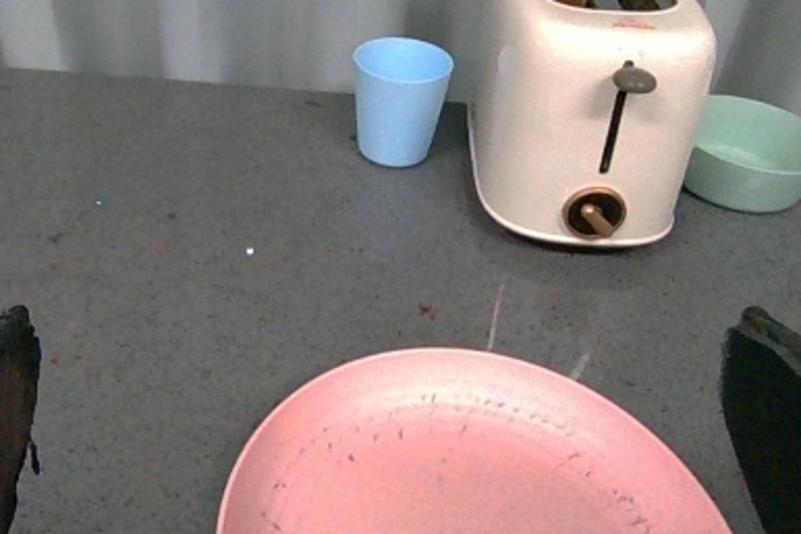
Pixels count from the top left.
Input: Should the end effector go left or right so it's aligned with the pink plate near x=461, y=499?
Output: Right
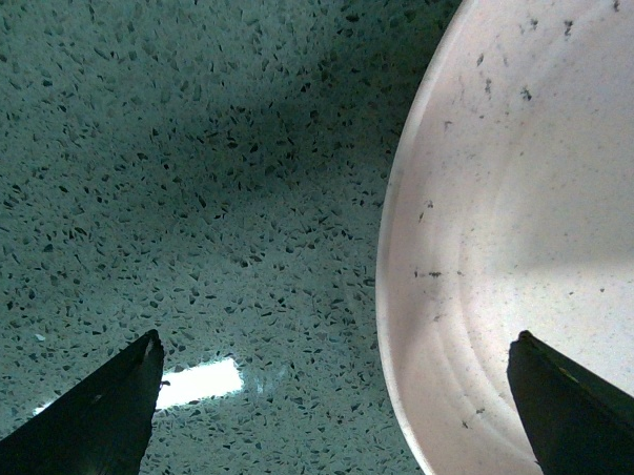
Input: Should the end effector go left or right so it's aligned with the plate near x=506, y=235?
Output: Right
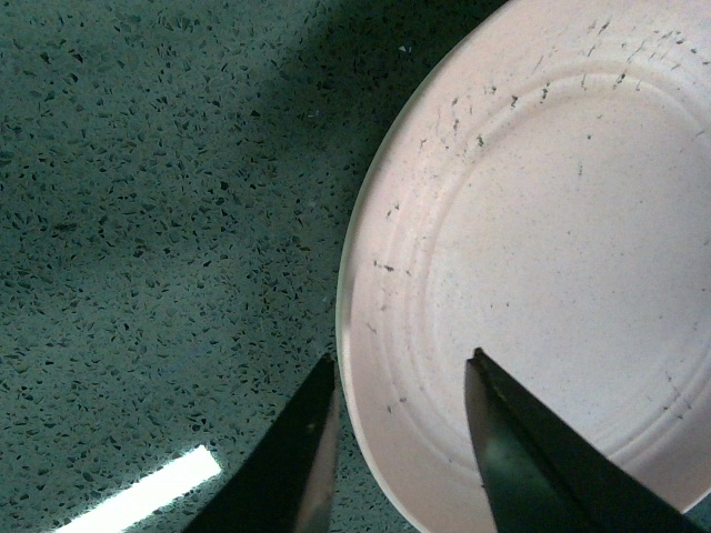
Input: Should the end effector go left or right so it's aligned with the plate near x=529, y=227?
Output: Right
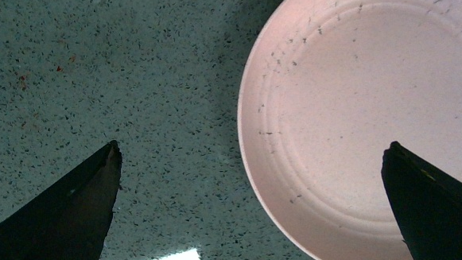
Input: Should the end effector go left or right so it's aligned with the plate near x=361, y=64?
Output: Right
